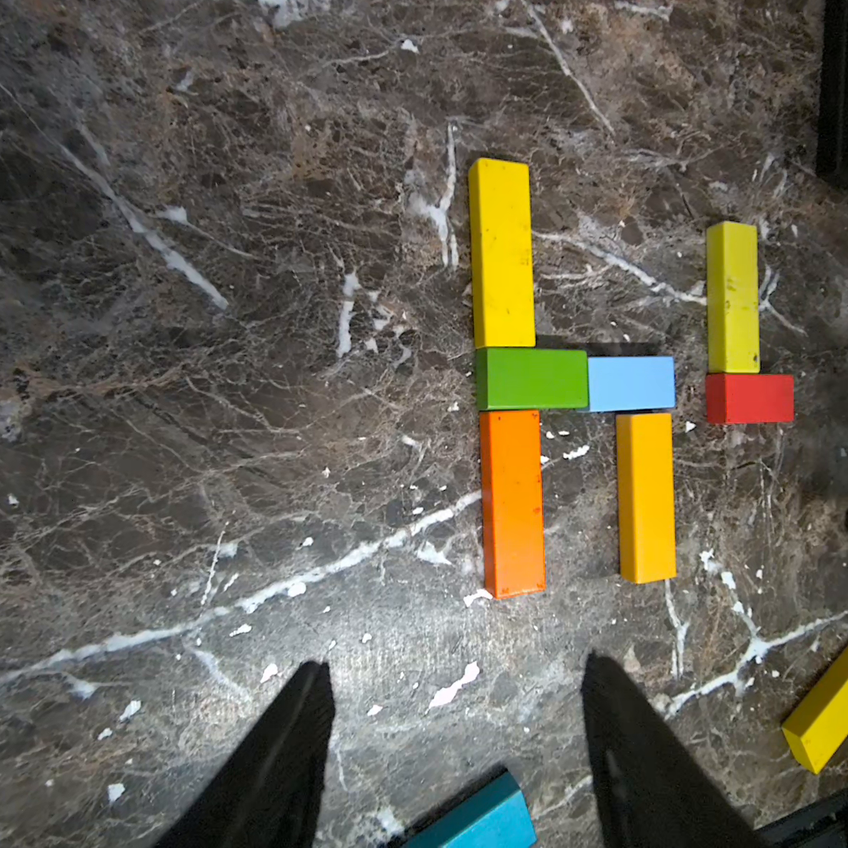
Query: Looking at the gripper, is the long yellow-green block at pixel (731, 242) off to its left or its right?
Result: The long yellow-green block at pixel (731, 242)? right.
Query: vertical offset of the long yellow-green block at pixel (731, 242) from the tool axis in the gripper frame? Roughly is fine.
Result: It's 0.04 metres up in the gripper's frame.
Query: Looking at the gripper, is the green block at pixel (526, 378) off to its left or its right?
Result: The green block at pixel (526, 378)? right.
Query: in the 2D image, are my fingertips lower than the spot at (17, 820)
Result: No.
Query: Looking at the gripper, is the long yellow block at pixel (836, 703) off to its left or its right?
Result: The long yellow block at pixel (836, 703)? right.
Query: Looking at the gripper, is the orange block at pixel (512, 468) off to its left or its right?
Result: The orange block at pixel (512, 468)? right.
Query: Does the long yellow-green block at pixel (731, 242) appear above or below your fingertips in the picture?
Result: The long yellow-green block at pixel (731, 242) appears above the fingertips in the picture.
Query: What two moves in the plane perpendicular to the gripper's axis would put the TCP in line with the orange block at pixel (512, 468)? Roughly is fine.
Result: Aligning the claw with the orange block at pixel (512, 468) in the gripper's frame takes 0.03 metres right and 0.05 metres down.
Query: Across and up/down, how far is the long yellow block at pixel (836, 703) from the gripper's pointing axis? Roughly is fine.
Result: Move the gripper 0.26 metres right and 0.23 metres down.
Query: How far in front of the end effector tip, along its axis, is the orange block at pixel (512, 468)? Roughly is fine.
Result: Close to 0.15 metres.
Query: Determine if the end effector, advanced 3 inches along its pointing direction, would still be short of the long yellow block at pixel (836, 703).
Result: Yes
